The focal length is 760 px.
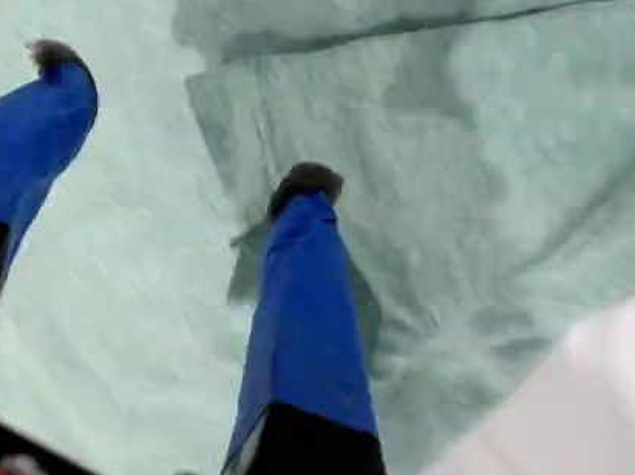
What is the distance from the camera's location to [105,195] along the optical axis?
0.844 ft

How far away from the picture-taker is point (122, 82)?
0.231 m

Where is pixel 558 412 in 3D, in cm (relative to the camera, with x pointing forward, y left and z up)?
(22.1, -6.9, -5.0)

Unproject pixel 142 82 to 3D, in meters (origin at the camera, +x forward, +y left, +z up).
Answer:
(0.228, 0.053, 0.047)

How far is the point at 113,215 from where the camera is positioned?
0.259 metres

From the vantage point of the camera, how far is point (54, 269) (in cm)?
28.1

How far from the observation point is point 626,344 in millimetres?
204

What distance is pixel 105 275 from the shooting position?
27.0 cm

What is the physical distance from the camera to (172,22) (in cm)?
21.4

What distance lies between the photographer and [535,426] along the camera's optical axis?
0.742 feet

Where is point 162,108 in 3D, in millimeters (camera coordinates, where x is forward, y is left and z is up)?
(229, 47, 39)

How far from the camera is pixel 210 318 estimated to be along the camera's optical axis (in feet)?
0.826
